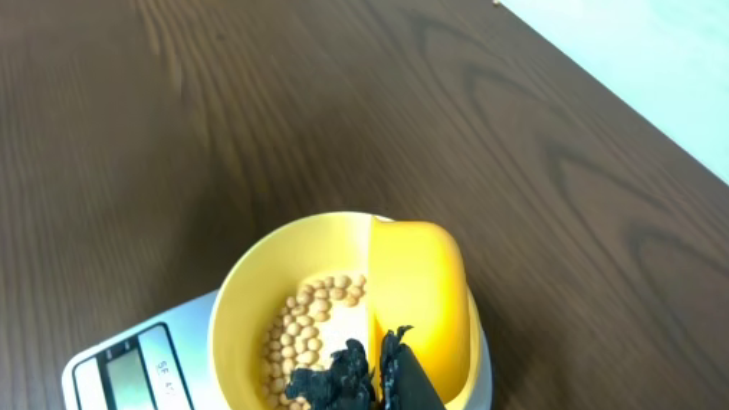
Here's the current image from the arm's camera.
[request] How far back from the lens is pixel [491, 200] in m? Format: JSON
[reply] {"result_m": 0.355}
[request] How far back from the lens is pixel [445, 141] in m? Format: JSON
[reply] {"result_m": 0.389}
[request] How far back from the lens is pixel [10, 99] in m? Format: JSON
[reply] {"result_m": 0.390}
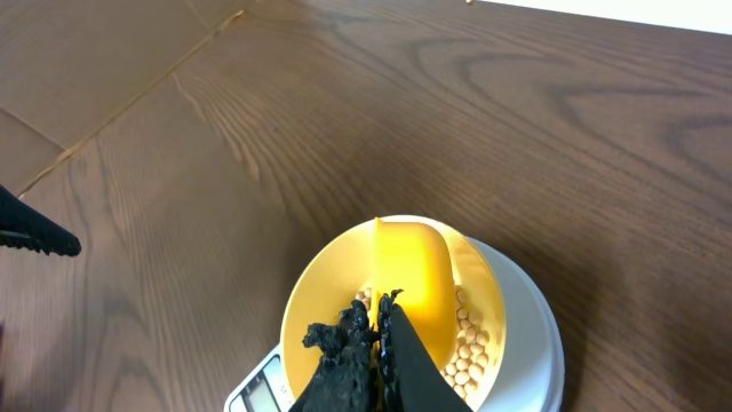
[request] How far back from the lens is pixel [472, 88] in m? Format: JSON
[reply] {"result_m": 0.375}
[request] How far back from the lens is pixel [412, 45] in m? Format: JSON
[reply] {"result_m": 0.464}
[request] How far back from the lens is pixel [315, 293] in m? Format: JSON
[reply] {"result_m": 0.225}
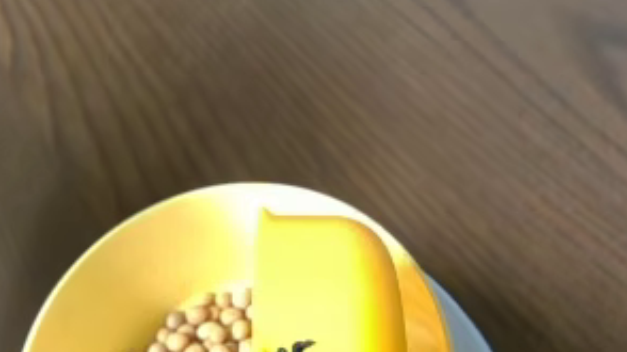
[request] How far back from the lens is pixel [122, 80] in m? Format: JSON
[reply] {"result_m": 0.380}
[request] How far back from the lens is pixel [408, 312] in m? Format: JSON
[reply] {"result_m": 0.185}
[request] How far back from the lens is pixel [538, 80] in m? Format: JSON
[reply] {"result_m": 0.344}
